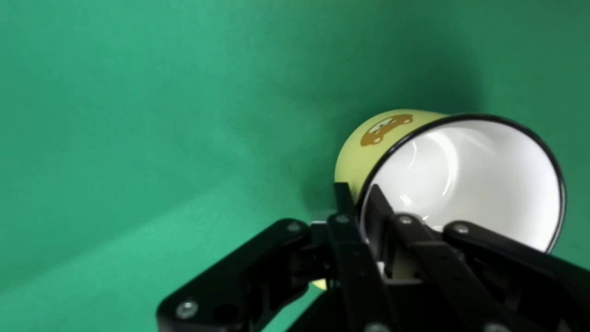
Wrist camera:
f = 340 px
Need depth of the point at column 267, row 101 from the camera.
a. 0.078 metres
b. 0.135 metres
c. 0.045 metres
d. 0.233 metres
d. 0.233 metres
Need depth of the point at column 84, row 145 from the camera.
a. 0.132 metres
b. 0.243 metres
b. 0.243 metres
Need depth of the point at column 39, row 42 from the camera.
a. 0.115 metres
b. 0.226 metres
b. 0.226 metres
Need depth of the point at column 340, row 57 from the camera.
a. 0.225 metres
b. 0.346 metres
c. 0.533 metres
a. 0.225 metres
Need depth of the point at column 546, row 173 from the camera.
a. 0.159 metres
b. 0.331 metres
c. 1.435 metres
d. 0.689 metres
a. 0.159 metres
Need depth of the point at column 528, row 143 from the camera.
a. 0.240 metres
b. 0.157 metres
b. 0.157 metres
